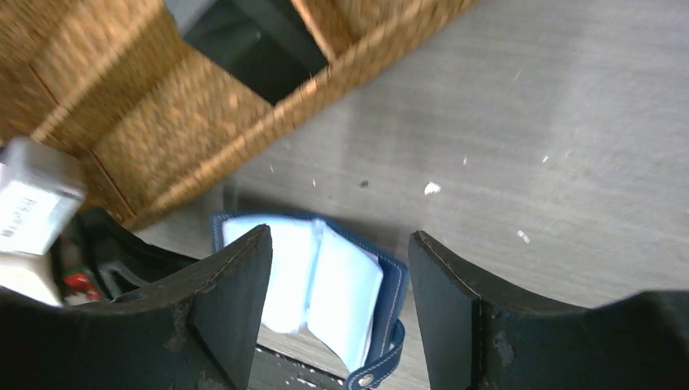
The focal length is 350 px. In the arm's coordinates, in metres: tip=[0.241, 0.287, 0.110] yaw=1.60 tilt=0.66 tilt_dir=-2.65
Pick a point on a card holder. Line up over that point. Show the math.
Card holder: at (338, 280)
Where the gripper would land: (389, 180)
Error right in the image: about -0.030 m
Error up in the image: about -0.071 m
Image right, in the arm's axes = (cos(yaw), sin(yaw)) = (cos(1.60), sin(1.60)) = (-0.029, 1.000)
Image up, in the arm's axes = (-sin(yaw), cos(yaw)) = (-1.000, -0.029)
Move = error right * image right + error up * image up = -0.030 * (-0.029, 1.000) + (-0.071) * (-1.000, -0.029) = (0.072, -0.028) m
Target = tip + move = (0.241, 0.287) + (0.072, -0.028) = (0.313, 0.259) m
Distance to move = sqrt(0.072^2 + (-0.028)^2) = 0.077 m
Lined up before moving (within 0.02 m)? 0.077 >= 0.02, so no
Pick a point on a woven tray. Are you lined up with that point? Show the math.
Woven tray: at (115, 95)
Where the gripper would land: (389, 180)
Error right in the image: about -0.185 m
Error up in the image: about 0.055 m
Image right, in the arm's axes = (cos(yaw), sin(yaw)) = (cos(1.60), sin(1.60)) = (-0.029, 1.000)
Image up, in the arm's axes = (-sin(yaw), cos(yaw)) = (-1.000, -0.029)
Move = error right * image right + error up * image up = -0.185 * (-0.029, 1.000) + 0.055 * (-1.000, -0.029) = (-0.050, -0.187) m
Target = tip + move = (0.241, 0.287) + (-0.050, -0.187) = (0.191, 0.100) m
Distance to move = sqrt((-0.050)^2 + (-0.187)^2) = 0.194 m
Lined up (within 0.02 m)? 0.194 >= 0.02, so no
